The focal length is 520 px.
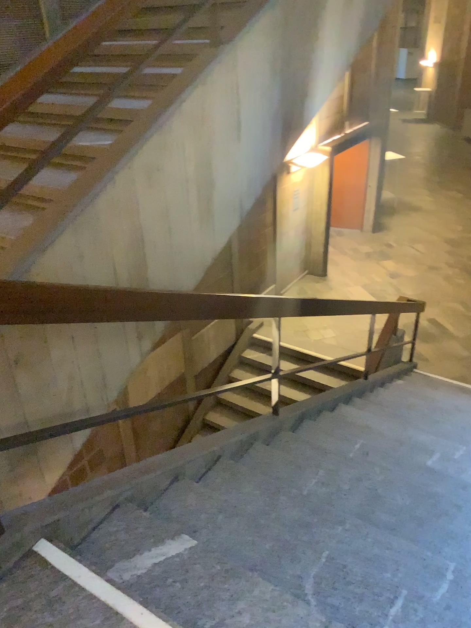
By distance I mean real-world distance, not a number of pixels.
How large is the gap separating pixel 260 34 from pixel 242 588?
233cm

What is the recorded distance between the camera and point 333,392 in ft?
14.0

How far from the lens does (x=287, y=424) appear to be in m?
3.32

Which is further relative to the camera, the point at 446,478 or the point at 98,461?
the point at 446,478

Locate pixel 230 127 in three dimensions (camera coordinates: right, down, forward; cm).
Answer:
(-2, -83, 241)

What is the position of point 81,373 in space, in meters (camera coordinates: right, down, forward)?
(-0.58, 0.25, 1.96)

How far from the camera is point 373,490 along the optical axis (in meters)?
2.68

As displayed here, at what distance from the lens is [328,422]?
3.67m

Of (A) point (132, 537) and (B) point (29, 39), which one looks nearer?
(A) point (132, 537)

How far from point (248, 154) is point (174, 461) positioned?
151cm

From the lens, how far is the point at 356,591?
1.81 m

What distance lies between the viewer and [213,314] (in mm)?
2242

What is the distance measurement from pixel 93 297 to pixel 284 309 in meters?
1.34

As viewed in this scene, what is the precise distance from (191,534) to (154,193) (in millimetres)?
1328

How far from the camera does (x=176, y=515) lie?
2070 millimetres

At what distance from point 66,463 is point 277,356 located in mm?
1853

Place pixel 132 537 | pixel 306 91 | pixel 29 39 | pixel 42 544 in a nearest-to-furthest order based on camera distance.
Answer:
1. pixel 42 544
2. pixel 132 537
3. pixel 306 91
4. pixel 29 39

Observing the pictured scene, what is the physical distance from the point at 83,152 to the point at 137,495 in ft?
6.04

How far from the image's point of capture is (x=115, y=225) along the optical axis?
1.95 meters

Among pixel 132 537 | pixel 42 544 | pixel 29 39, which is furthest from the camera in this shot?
pixel 29 39

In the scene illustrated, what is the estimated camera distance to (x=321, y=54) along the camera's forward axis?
3057mm

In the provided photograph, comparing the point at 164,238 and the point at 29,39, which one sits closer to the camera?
the point at 164,238

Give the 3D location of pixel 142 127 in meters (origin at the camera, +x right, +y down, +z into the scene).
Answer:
(-0.35, -0.68, 1.97)
